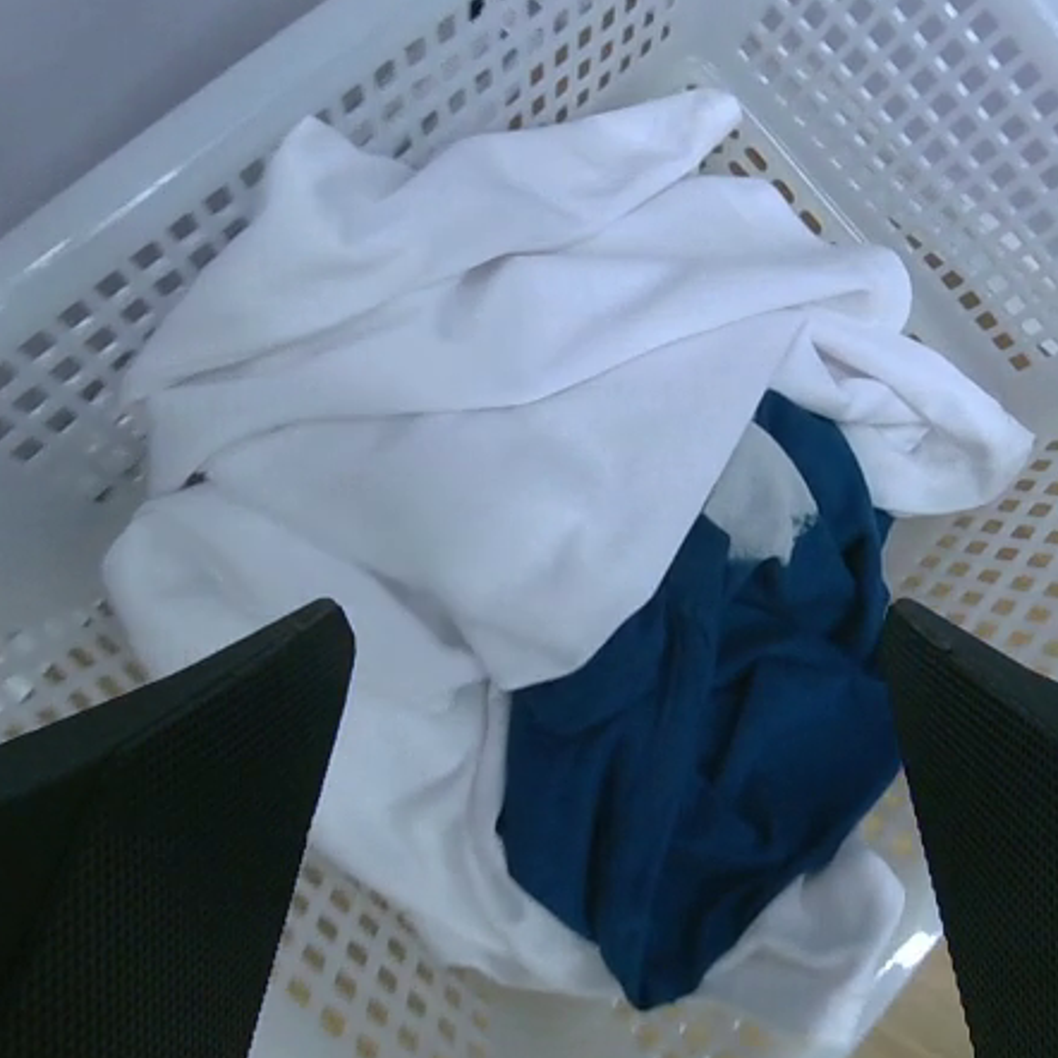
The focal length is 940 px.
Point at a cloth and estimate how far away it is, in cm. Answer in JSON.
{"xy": [704, 764], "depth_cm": 26.2}
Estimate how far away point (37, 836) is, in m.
0.074
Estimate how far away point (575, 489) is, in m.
0.248
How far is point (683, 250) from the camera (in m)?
0.302
